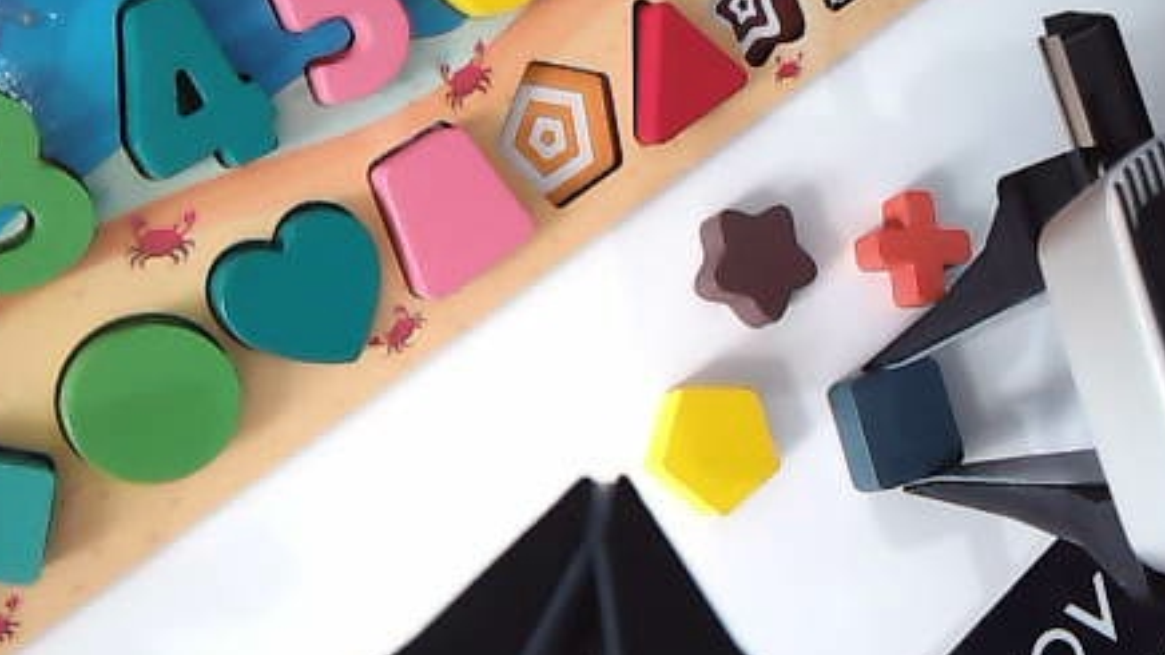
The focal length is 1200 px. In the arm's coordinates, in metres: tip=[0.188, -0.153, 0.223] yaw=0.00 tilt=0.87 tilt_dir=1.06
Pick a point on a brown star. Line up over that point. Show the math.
Brown star: at (754, 274)
Going straight down, the gripper lands at: (328, 594)
Error right in the image ≈ 0.106 m
Error up in the image ≈ 0.085 m
Image right, in the arm's axes = (cos(yaw), sin(yaw)) = (cos(0.00), sin(0.00)) = (1.000, 0.000)
Image up, in the arm's axes = (-sin(yaw), cos(yaw)) = (0.000, 1.000)
Move = error right × image right + error up × image up = 0.106 × (1.000, 0.000) + 0.085 × (0.000, 1.000) = (0.106, 0.085) m
New position = tip + move = (0.188, -0.153) + (0.106, 0.085) = (0.294, -0.068) m
Length of the move = √(0.106² + 0.085²) = 0.136 m
Lined up already (within 0.02 m)? 0.136 ≥ 0.02, so no
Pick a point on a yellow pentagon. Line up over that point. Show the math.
Yellow pentagon: at (712, 455)
Going straight down, the gripper lands at: (328, 594)
Error right in the image ≈ 0.093 m
Error up in the image ≈ 0.035 m
Image right, in the arm's axes = (cos(yaw), sin(yaw)) = (cos(0.00), sin(0.00)) = (1.000, 0.000)
Image up, in the arm's axes = (-sin(yaw), cos(yaw)) = (0.000, 1.000)
Move = error right × image right + error up × image up = 0.093 × (1.000, 0.000) + 0.035 × (0.000, 1.000) = (0.093, 0.035) m
New position = tip + move = (0.188, -0.153) + (0.093, 0.035) = (0.281, -0.118) m
Length of the move = √(0.093² + 0.035²) = 0.099 m
Lined up already (within 0.02 m)? 0.099 ≥ 0.02, so no
